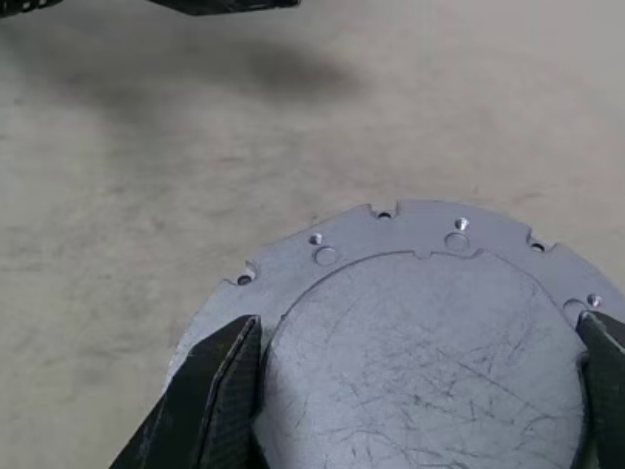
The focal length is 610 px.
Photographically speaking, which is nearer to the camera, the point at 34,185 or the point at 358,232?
the point at 358,232

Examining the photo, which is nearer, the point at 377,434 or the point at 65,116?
the point at 377,434

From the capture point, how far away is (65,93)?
194 mm

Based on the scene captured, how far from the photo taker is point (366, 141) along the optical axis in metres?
0.174

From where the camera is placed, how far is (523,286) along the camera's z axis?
10.6 cm

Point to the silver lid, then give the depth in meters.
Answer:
(418, 411), 0.092 meters

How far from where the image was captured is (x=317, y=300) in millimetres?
107

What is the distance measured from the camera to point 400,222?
0.118 m

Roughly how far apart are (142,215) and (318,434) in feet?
0.288

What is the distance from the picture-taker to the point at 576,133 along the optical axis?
0.564 feet

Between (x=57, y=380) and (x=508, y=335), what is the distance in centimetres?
9.0

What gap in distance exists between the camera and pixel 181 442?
0.072 meters

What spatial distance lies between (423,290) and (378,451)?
30mm

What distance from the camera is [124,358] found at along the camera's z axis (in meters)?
0.130

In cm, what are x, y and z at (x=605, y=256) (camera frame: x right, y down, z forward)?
(7.0, 0.5, 14.2)

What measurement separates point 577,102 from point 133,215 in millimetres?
133

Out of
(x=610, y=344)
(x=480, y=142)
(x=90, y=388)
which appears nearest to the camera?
(x=610, y=344)

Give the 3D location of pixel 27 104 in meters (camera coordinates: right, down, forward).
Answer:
(-0.087, -0.040, 0.193)
